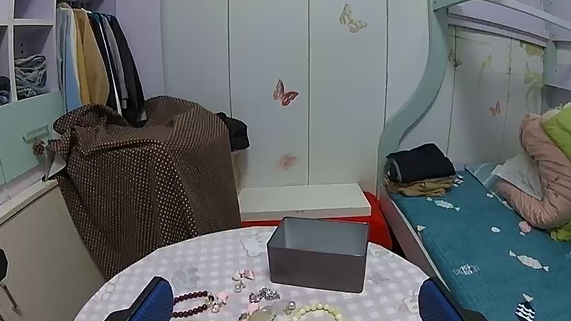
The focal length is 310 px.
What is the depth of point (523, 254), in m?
0.877
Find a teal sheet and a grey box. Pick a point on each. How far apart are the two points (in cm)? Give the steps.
Teal sheet: pixel (464, 227), depth ≈ 108.1 cm
Grey box: pixel (319, 255), depth ≈ 41.6 cm
Difference across the image ≈ 64.5 cm
Depth difference = 108.1 - 41.6 = 66.5 cm
Straight-line distance = sqrt(difference across the image^2 + depth difference^2) = sqrt(64.5^2 + 66.5^2) = 92.6 cm
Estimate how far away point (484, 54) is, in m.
1.347
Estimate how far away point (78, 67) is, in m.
0.878
